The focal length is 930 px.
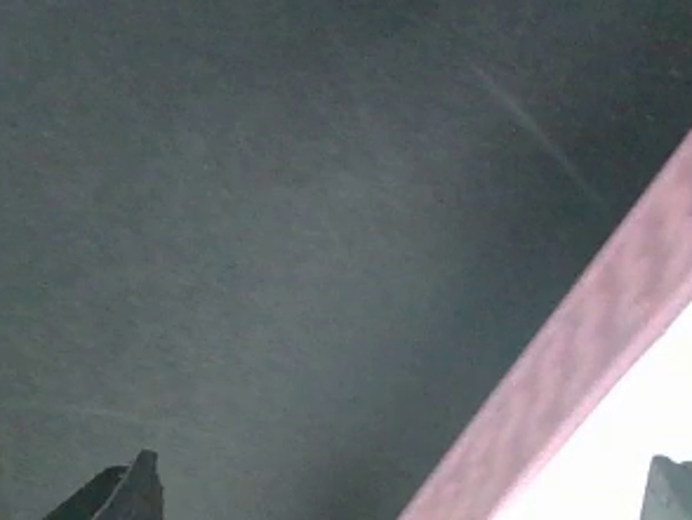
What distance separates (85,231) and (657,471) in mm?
103

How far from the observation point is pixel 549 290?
5.46 inches

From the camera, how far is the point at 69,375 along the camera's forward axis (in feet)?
0.545

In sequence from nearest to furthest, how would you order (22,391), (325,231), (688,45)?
(688,45) → (325,231) → (22,391)

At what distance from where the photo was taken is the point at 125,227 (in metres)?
0.155

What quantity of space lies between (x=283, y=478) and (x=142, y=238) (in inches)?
1.85

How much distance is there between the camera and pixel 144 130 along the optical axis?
150 mm

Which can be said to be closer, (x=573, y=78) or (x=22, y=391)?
(x=573, y=78)

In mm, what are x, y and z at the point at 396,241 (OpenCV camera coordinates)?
(8, -3, 143)

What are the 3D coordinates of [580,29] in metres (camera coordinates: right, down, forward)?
(0.033, -0.033, 0.127)

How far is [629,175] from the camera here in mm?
131

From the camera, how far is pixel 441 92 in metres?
0.135

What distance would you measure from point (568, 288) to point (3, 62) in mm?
99

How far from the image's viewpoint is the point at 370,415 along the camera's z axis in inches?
5.99

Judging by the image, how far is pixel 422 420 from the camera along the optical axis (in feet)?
0.492

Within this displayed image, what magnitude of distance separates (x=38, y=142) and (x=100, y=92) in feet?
0.048

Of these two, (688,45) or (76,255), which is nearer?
(688,45)

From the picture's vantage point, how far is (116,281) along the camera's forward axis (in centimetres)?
15.8

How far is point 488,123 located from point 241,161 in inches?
1.56

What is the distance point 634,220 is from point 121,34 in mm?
84

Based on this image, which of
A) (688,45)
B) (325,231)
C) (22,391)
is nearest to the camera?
(688,45)

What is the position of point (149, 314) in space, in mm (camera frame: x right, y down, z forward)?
(-33, 9, 158)

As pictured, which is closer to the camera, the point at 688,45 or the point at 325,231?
the point at 688,45
